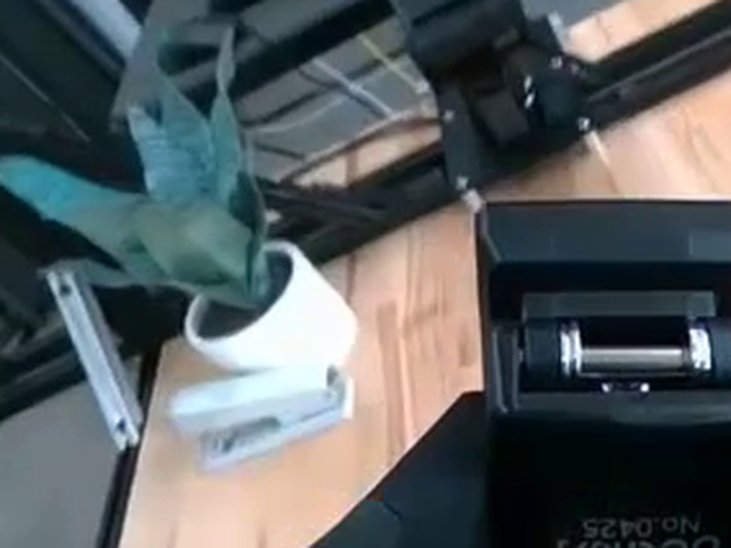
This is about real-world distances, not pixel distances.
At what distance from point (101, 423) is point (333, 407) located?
255 millimetres

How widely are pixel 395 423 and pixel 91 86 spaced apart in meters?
3.120

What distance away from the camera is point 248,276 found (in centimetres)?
58.4

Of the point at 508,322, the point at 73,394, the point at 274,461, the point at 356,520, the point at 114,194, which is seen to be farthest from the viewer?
the point at 73,394

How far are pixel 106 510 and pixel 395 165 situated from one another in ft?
1.153

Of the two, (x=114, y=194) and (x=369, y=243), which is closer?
(x=114, y=194)

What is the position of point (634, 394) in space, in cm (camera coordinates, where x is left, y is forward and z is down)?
(-2.7, 8.0, 1.2)

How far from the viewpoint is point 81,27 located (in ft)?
11.210

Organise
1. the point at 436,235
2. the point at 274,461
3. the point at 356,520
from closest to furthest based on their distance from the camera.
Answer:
the point at 356,520, the point at 274,461, the point at 436,235

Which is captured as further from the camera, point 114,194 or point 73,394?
point 73,394

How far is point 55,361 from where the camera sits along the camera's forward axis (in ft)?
2.685

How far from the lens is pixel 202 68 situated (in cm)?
100.6

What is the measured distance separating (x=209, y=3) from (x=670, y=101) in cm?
67.9

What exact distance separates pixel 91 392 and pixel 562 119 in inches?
18.49

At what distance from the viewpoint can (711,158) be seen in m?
0.549

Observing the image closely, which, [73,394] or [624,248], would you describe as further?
[73,394]

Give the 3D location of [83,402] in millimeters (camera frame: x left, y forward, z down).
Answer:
(236, 780, 112)

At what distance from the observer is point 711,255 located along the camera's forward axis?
8.6 centimetres

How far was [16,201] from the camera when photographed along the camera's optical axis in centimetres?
66.9

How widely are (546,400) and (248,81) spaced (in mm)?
968

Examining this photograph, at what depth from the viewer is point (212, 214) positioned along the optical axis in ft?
1.725

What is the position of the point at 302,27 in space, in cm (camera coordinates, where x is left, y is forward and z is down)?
(6.5, 97.6, -27.9)

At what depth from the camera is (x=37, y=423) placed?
81.4cm
